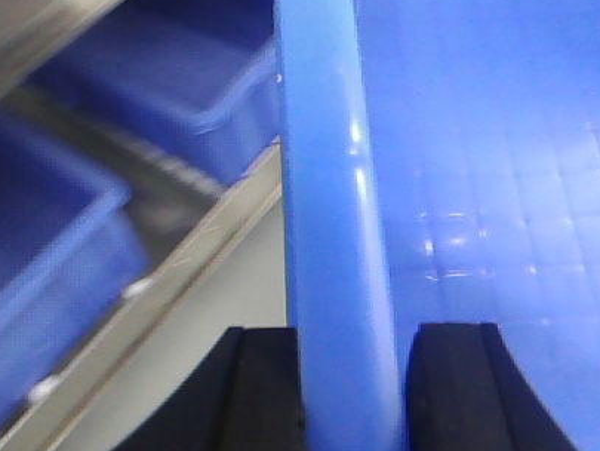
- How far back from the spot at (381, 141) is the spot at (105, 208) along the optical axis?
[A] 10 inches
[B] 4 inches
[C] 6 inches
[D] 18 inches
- D
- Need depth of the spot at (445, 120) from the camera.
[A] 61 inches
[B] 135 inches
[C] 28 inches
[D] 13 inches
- D
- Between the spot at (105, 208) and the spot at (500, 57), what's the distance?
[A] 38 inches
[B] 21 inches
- B
